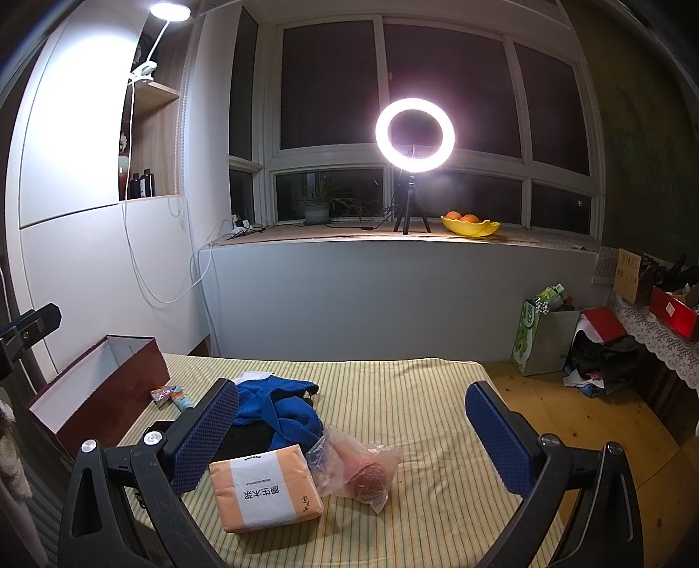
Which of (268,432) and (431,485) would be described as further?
(268,432)

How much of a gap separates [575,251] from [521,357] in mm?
435

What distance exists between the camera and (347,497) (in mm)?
251

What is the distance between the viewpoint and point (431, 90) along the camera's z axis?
1137 millimetres

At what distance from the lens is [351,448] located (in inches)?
10.90

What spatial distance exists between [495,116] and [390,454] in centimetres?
177.2

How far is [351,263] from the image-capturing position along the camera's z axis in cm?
78.6

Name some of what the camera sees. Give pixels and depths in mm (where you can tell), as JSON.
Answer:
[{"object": "clear plastic bag", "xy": [358, 468]}, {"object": "blue cloth", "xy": [275, 406], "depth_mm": 342}, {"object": "tissue pack", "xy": [266, 491], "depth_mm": 211}]

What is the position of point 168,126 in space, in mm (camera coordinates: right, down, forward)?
(-628, -608, 614)

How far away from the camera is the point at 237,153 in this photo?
4.115ft

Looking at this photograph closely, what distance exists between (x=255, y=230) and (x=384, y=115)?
71.8 centimetres

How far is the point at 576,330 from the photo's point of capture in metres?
0.655

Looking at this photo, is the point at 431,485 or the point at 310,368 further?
the point at 310,368

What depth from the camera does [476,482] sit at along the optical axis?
24.9 centimetres

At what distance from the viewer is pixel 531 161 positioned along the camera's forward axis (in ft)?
3.997

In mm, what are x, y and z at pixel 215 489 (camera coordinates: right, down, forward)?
(-139, 192, 202)

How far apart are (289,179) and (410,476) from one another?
1.502m

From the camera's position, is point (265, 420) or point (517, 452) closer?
point (517, 452)
